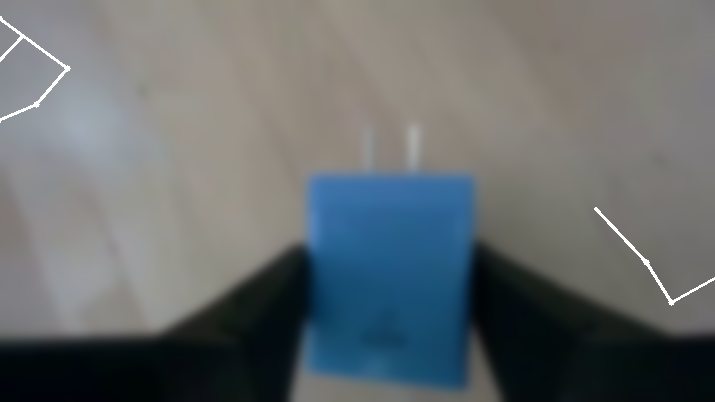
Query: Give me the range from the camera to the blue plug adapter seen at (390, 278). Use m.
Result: 0.091m.
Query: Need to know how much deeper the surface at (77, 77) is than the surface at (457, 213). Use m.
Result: 0.096m.
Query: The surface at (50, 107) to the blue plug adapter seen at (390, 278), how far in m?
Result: 0.208m.
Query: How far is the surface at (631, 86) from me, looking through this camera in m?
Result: 0.112m.
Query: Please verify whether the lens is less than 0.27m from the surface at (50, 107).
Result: Yes.
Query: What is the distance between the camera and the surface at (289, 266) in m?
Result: 0.087m.
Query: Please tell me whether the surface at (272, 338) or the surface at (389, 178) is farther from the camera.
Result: The surface at (389, 178).
